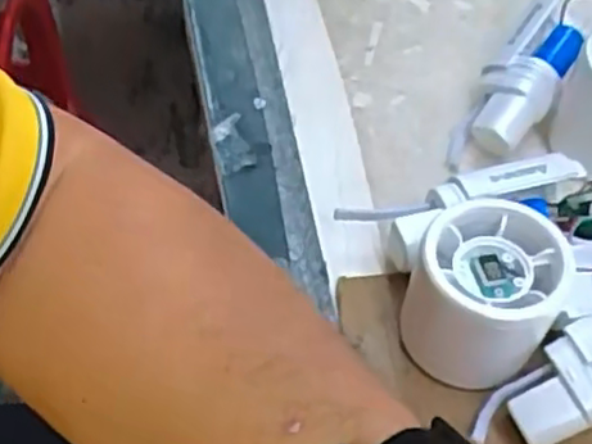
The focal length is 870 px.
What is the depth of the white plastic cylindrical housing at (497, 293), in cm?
35.3
